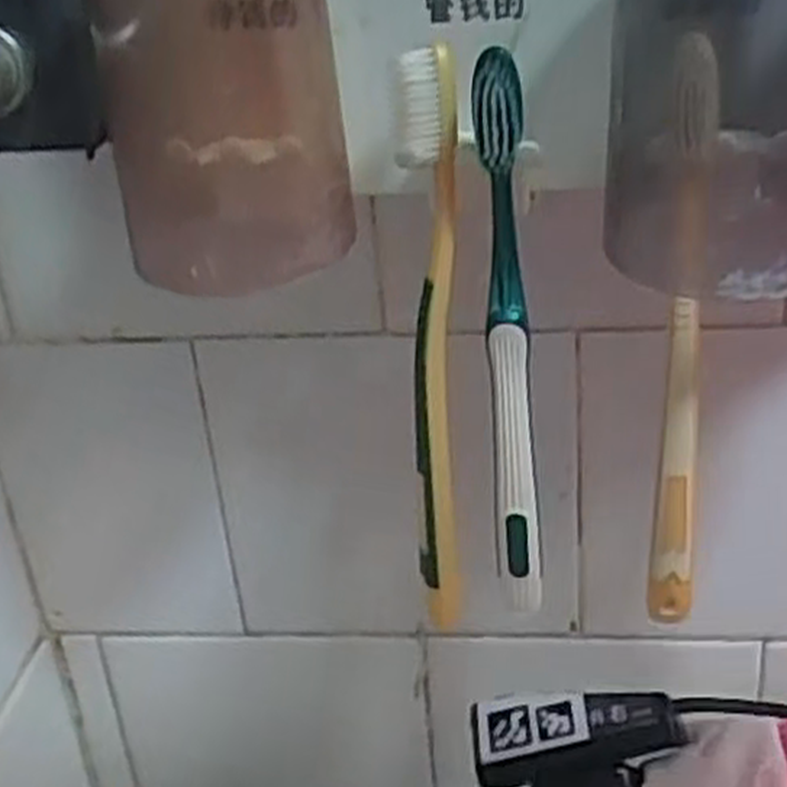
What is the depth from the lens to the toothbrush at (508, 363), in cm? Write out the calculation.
Opposite edges: (493, 47), (518, 609)
Physical size across the view: about 16.0 cm
Apparent size = sqrt((518 - 493)^2 + (609 - 47)^2) = 563 px
Focal length: about 1080 px
Depth = focal length * physical size / apparent size = 1080 * 16.0 / 563 = 30.7 cm
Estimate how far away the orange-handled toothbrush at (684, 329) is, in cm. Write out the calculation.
Opposite edges: (699, 32), (669, 623)
Physical size across the view: about 16.8 cm
Apparent size = sqrt((699 - 669)^2 + (623 - 32)^2) = 592 px
Depth = focal length * physical size / apparent size = 1080 * 16.8 / 592 = 30.6 cm
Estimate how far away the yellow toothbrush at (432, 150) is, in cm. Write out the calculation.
Opposite edges: (432, 45), (432, 620)
Physical size across the view: about 16.6 cm
Apparent size = 620 - 45 = 575 px
Depth = focal length * physical size / apparent size = 1080 * 16.6 / 575 = 31.2 cm
